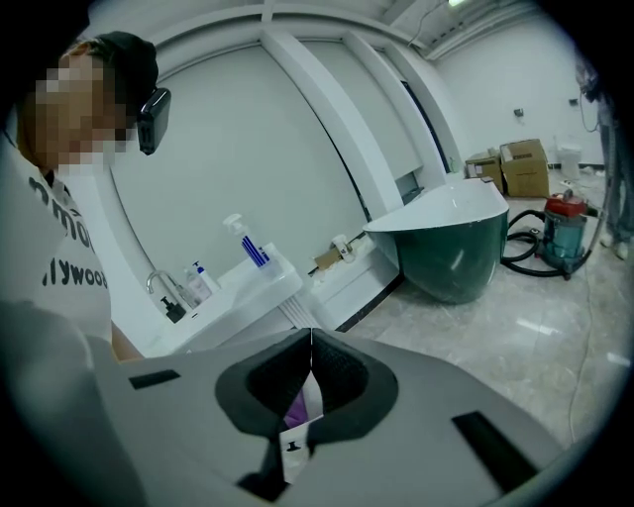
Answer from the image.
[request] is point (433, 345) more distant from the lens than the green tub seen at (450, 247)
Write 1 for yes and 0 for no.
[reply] 1
